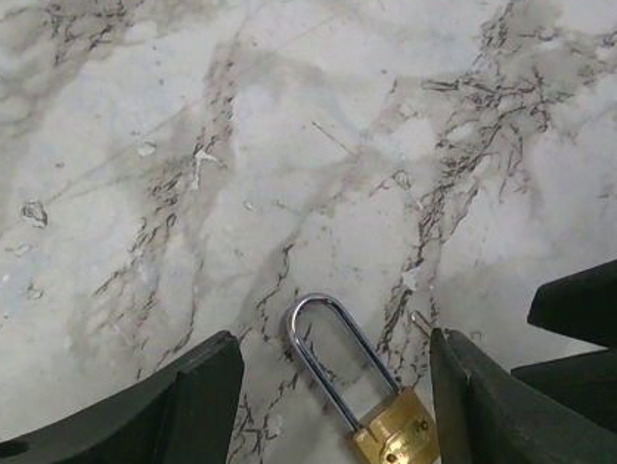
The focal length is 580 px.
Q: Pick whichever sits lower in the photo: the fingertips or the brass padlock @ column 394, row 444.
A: the brass padlock @ column 394, row 444
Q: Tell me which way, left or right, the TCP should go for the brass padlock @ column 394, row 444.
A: right
